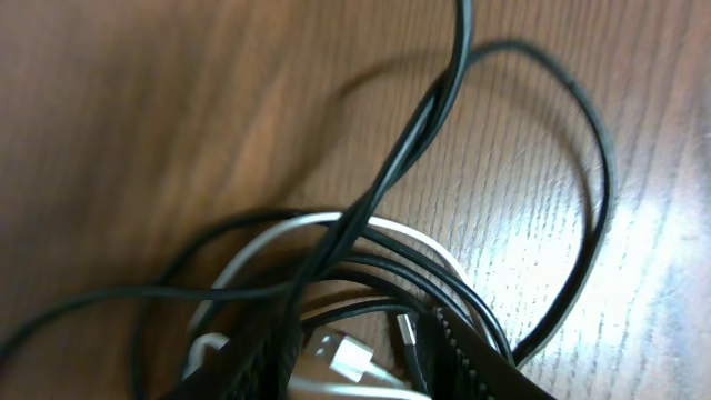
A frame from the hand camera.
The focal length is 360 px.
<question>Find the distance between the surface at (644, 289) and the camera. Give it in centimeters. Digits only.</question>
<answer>15.6</answer>
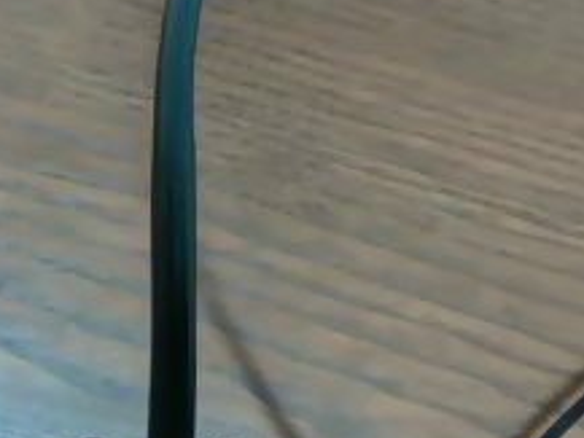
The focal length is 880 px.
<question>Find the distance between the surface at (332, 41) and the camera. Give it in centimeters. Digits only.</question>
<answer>31.4</answer>
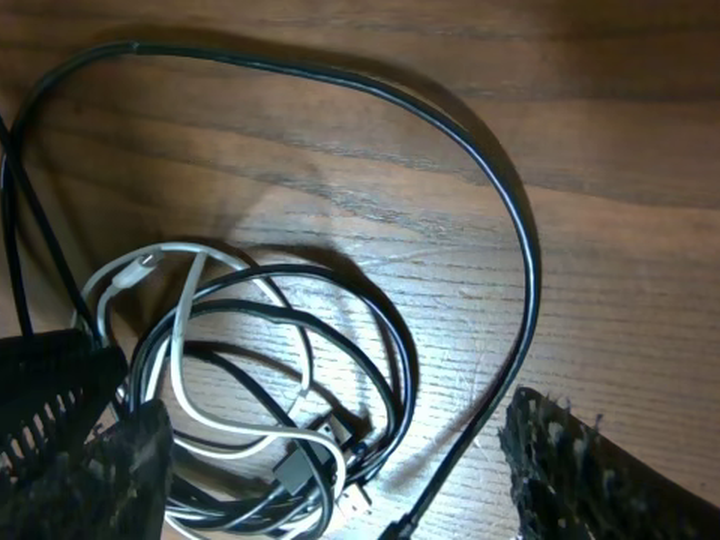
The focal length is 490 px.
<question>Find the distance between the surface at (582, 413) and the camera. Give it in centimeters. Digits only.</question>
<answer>18.1</answer>
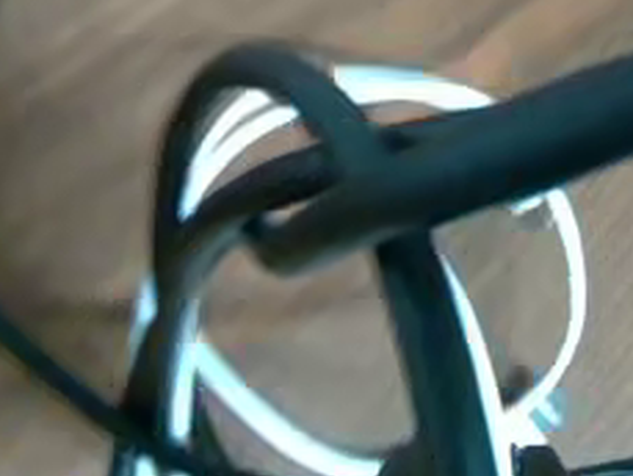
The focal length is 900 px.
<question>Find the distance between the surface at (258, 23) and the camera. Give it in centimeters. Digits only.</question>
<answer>24.3</answer>
